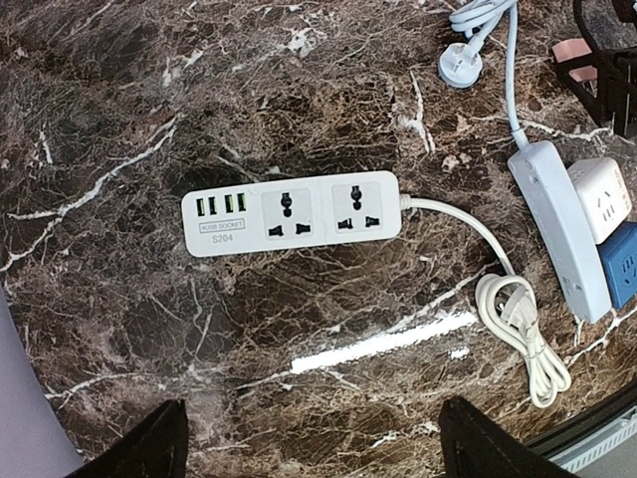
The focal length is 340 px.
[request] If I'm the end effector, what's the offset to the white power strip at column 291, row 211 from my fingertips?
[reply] 0.7in left, 0.3in up, 6.5in forward
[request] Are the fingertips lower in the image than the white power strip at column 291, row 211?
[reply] yes
